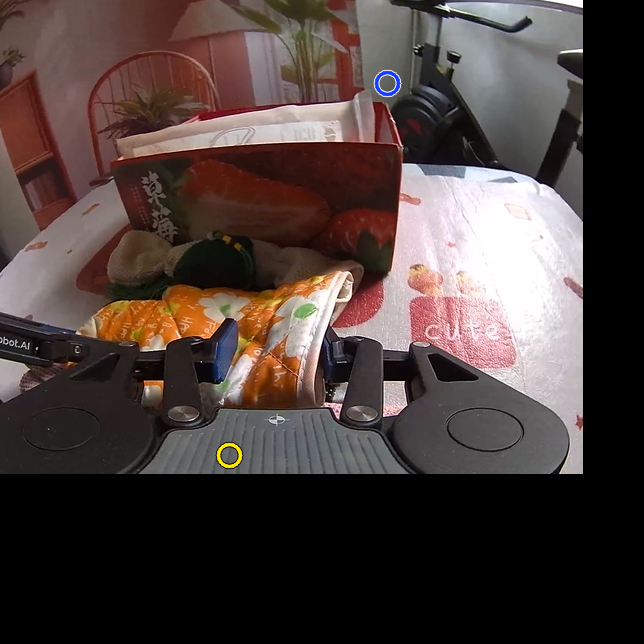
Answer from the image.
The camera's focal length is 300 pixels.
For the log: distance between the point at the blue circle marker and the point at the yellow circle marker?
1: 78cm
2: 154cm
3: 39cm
2
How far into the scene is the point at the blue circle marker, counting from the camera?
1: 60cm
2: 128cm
2
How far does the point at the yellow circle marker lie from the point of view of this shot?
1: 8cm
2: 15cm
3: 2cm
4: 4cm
4
